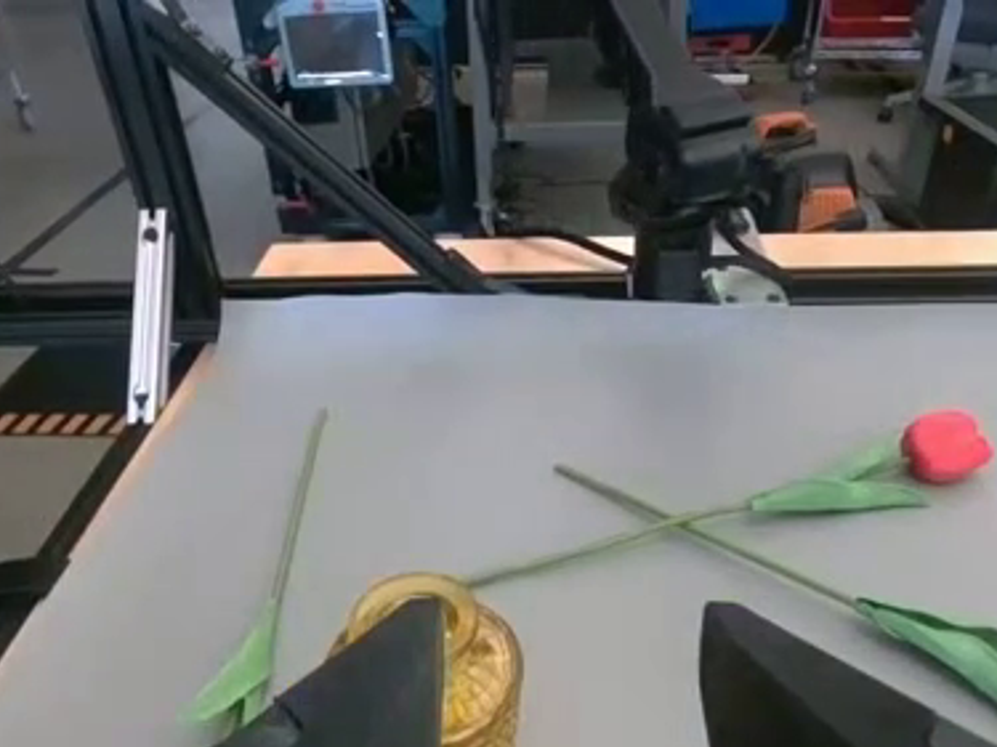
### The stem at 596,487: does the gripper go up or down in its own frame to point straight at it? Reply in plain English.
Move the gripper down.

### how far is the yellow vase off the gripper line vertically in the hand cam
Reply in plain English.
4.3 inches down.

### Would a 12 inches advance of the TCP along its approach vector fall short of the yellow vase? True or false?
False

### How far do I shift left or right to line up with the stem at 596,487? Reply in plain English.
Estimate: 1.8 inches right.

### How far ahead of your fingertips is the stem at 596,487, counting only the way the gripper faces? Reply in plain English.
14.6 inches along the approach axis.

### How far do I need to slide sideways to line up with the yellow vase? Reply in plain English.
About 0.6 inches left, I think.

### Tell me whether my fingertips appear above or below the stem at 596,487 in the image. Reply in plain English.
In the image, the fingertips are below the stem at 596,487.

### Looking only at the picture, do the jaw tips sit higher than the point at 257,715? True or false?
True.

